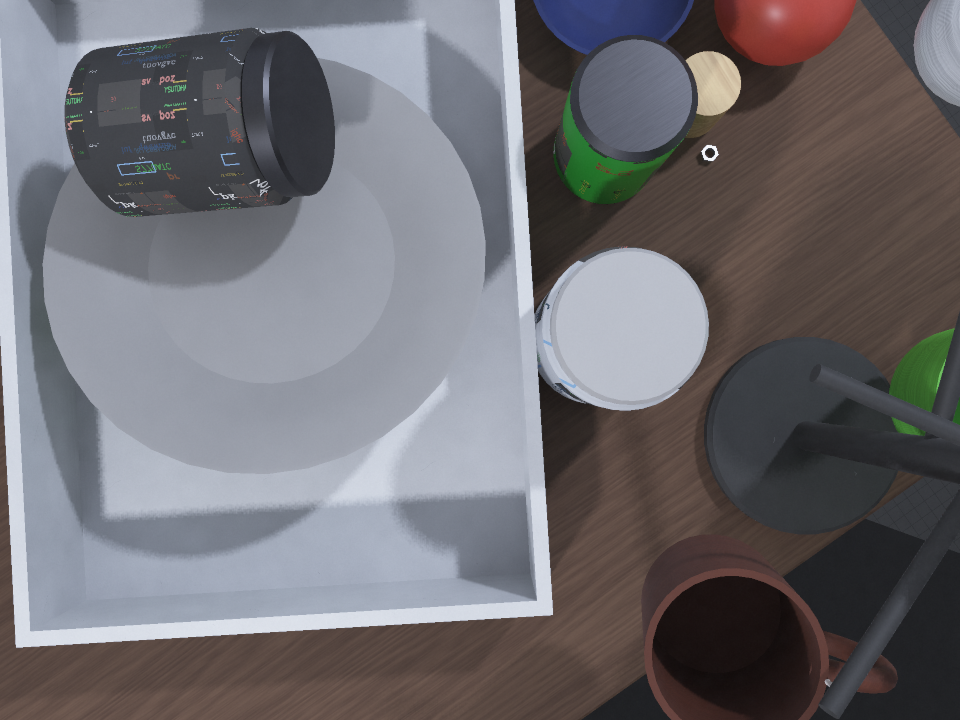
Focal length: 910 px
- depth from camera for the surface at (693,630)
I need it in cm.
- around 45.2 centimetres
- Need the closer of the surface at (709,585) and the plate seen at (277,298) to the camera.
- the surface at (709,585)
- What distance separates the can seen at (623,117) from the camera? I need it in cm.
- around 46.6 centimetres
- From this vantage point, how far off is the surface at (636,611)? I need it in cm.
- around 58.2 centimetres
